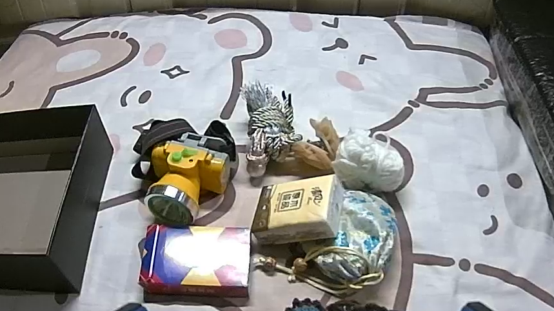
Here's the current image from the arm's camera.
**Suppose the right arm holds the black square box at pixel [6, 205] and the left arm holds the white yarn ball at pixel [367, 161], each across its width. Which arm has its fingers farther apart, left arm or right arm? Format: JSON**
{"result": "right arm"}

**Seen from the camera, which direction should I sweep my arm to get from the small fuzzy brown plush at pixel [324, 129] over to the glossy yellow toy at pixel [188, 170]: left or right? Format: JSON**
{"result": "left"}

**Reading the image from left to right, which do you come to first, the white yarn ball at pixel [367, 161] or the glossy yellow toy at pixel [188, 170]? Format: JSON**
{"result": "the glossy yellow toy"}

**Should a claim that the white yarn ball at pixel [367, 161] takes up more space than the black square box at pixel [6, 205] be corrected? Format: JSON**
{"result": "yes"}

